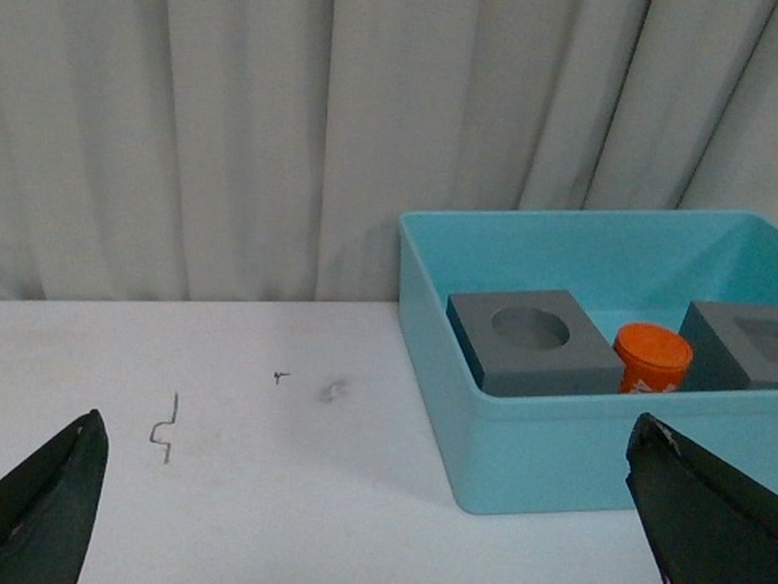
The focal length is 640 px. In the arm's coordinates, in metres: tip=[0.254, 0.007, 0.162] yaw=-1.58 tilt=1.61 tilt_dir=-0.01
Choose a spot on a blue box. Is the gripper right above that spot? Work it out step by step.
Blue box: pixel (518, 453)
Where the gripper would land: below the picture
Offset right in the picture: about 0.123 m
Offset up in the picture: about 0.193 m
Picture right, in the arm's axes = (cos(yaw), sin(yaw)) = (cos(-1.58), sin(-1.58)) = (-0.009, -1.000)
Picture up, in the arm's axes = (-sin(yaw), cos(yaw)) = (1.000, -0.009)
Move = offset right * picture right + offset up * picture up = 0.123 * (-0.009, -1.000) + 0.193 * (1.000, -0.009) = (0.192, -0.125) m
Target = tip + move = (0.254, 0.007) + (0.192, -0.125) = (0.446, -0.118) m
Length of the move = sqrt(0.192^2 + (-0.125)^2) = 0.229 m
Lined up (within 0.02 m)? 0.229 >= 0.02, so no
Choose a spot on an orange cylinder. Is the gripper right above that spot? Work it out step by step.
Orange cylinder: pixel (655, 355)
Where the gripper would land: below the picture
Offset right in the picture: about 0.227 m
Offset up in the picture: about 0.259 m
Picture right, in the arm's axes = (cos(yaw), sin(yaw)) = (cos(-1.58), sin(-1.58)) = (-0.009, -1.000)
Picture up, in the arm's axes = (-sin(yaw), cos(yaw)) = (1.000, -0.009)
Move = offset right * picture right + offset up * picture up = 0.227 * (-0.009, -1.000) + 0.259 * (1.000, -0.009) = (0.257, -0.229) m
Target = tip + move = (0.254, 0.007) + (0.257, -0.229) = (0.511, -0.222) m
Length of the move = sqrt(0.257^2 + (-0.229)^2) = 0.344 m
Lined up (within 0.02 m)? 0.344 >= 0.02, so no
